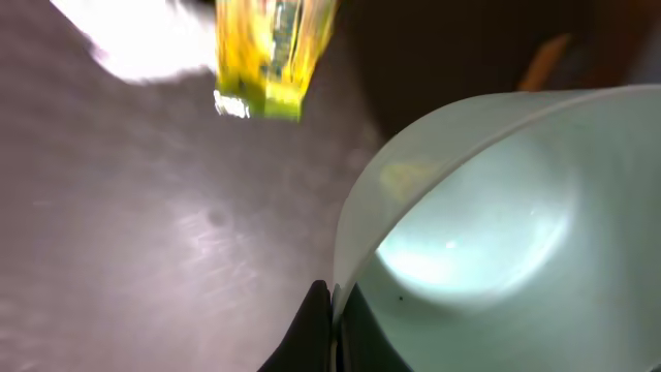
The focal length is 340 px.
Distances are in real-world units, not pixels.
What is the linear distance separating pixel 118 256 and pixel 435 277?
0.18m

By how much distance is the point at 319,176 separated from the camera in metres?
0.20

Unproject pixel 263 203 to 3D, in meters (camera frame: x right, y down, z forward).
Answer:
(-0.037, 0.011, 0.197)

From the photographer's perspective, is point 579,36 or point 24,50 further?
point 579,36

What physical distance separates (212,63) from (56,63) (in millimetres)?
74

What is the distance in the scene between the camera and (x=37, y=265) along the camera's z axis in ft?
0.62

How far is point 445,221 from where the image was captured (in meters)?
0.14

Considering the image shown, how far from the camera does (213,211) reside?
7.65 inches

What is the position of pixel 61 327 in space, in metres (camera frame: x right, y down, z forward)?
(-0.163, 0.087, 0.203)

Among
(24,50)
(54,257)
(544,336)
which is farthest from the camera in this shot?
(54,257)

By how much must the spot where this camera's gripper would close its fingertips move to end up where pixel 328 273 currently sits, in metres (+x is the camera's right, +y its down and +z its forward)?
(0.001, 0.022, 0.122)

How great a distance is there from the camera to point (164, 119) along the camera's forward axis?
17.6 cm

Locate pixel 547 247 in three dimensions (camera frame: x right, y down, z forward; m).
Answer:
(0.095, 0.027, 0.143)

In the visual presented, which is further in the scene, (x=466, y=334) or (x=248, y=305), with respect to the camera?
(x=248, y=305)

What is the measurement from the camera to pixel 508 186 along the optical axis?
13.8cm

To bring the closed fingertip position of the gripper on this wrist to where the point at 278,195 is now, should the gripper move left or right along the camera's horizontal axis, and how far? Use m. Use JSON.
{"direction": "left", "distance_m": 0.029}

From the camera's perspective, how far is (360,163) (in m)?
0.20

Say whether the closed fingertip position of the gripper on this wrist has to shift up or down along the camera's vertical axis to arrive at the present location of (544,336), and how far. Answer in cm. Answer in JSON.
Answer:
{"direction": "down", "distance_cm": 2.8}

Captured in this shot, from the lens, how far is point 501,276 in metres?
0.15

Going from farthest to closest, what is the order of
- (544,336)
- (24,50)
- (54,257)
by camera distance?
(54,257), (24,50), (544,336)

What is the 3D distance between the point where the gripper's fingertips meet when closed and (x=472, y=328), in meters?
0.09

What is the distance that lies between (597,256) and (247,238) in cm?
17.1

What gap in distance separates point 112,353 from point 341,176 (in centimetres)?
18.7

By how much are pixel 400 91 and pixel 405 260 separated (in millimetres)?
95

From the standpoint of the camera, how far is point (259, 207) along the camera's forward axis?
19.7 cm

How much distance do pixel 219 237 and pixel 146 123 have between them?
75mm

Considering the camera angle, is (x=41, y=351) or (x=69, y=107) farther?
(x=41, y=351)
